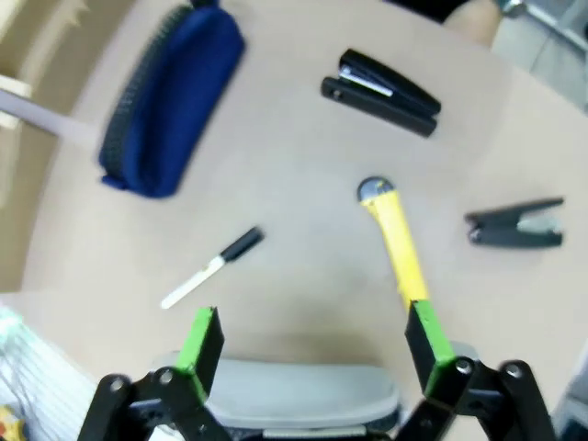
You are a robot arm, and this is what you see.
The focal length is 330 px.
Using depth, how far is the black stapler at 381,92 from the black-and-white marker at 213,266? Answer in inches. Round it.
Around 10 inches, point to point.
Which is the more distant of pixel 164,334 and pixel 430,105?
The more distant is pixel 164,334.
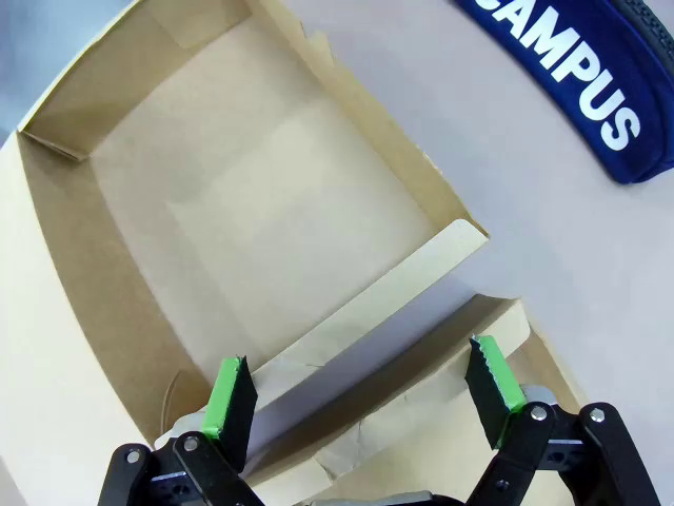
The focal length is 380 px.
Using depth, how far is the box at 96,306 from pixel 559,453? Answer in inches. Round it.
Around 9 inches, point to point.
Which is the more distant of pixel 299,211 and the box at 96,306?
The more distant is pixel 299,211.
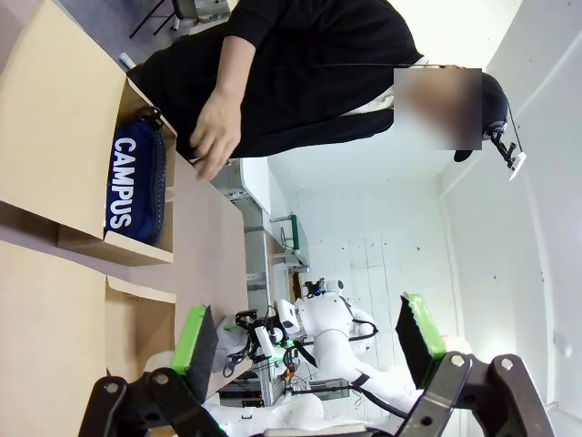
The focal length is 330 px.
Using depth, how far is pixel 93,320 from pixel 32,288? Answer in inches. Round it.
Around 4 inches, point to point.
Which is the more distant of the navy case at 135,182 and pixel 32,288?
The more distant is the navy case at 135,182.
